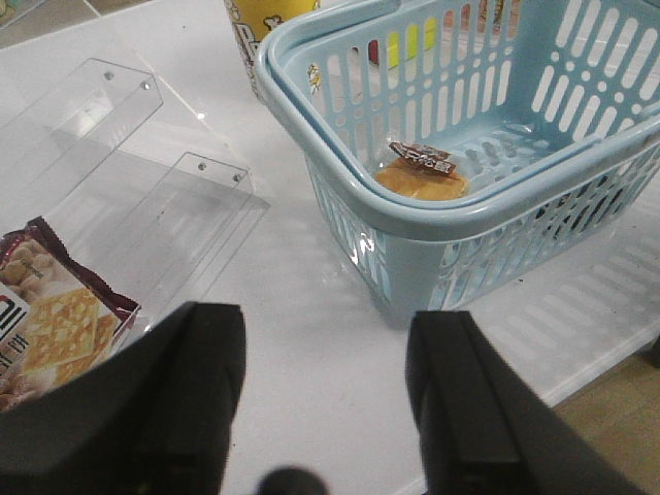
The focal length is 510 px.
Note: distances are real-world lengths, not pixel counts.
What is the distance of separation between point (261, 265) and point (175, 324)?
1.204ft

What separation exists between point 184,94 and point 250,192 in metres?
0.202

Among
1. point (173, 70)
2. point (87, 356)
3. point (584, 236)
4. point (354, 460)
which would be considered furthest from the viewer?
point (173, 70)

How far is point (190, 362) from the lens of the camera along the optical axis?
97mm

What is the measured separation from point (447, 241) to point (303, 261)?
0.746ft

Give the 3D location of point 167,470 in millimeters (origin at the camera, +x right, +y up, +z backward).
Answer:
(-25, -37, -77)

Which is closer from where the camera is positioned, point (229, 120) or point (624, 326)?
point (624, 326)

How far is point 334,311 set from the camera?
1.426 ft

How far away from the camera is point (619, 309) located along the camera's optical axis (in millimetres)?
417

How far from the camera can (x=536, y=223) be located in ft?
1.140

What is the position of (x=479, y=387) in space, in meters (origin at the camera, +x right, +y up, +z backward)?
(0.026, -0.028, -0.089)

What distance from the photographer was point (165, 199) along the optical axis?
0.534 m

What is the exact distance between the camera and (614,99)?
45.1 cm

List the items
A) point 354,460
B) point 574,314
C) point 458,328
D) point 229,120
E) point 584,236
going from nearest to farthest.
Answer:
1. point 458,328
2. point 354,460
3. point 574,314
4. point 584,236
5. point 229,120

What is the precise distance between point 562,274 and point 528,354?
8.5 centimetres

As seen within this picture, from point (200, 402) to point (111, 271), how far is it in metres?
0.433

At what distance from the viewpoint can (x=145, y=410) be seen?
0.274 ft

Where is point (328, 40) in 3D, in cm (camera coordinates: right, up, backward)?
(-0.2, 14.4, -39.5)

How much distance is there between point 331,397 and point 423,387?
0.306 meters

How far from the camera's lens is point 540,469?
0.229 feet

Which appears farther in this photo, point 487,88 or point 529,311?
point 487,88

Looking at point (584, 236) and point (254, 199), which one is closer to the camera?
point (584, 236)

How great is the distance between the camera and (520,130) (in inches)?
21.42
